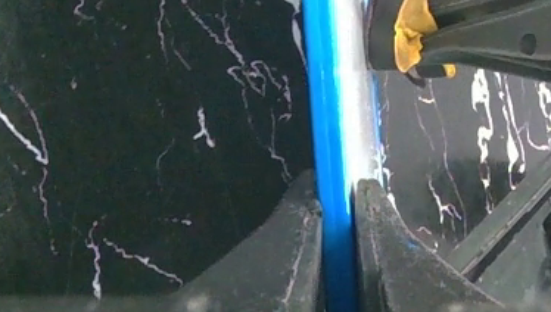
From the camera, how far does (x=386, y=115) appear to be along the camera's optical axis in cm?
33.7

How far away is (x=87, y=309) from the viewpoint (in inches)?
1.38

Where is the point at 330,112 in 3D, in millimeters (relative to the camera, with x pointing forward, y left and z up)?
(117, -10, 8)

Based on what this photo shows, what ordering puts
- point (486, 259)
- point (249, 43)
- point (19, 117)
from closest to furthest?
point (19, 117), point (249, 43), point (486, 259)

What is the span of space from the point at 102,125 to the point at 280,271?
150mm

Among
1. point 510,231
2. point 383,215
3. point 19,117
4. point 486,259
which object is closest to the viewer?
point 383,215

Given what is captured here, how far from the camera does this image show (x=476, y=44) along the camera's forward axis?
23.1cm

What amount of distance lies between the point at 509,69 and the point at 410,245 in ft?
0.60

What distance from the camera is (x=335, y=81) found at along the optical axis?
0.379ft

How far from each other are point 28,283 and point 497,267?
31.5 cm

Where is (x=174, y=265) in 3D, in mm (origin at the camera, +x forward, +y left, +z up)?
(244, 36, -40)

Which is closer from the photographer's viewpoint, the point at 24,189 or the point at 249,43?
the point at 24,189

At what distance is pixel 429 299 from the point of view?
0.08 meters

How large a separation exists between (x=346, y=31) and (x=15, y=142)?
0.416 feet

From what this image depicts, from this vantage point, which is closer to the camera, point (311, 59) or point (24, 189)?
point (311, 59)

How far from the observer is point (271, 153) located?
27.9 cm

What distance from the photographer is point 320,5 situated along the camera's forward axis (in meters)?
0.12

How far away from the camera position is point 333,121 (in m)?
0.12

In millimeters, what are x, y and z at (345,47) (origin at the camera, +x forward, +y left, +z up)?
(119, -14, 21)

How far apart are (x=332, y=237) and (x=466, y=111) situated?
0.31 m

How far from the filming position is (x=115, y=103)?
0.23 m

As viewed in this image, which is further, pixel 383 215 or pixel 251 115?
pixel 251 115
